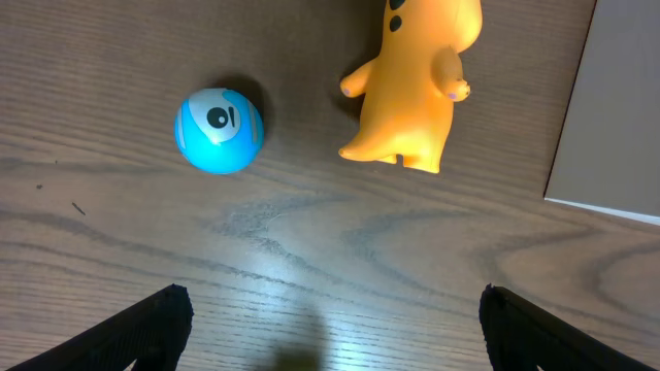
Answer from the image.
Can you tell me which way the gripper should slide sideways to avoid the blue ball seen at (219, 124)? right
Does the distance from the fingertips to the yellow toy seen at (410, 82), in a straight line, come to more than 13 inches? nope
